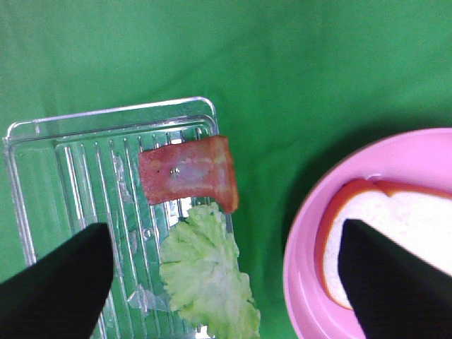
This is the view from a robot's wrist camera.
The lettuce at pixel 207,289 is the goal: which vertical direction on screen gets the pink round plate at pixel 417,157 there?
down
Relative to the lettuce at pixel 207,289, is the gripper positioned on the left or the right in this image?
right
Is the pink round plate at pixel 417,157 right of the claw? Return a boolean.
true
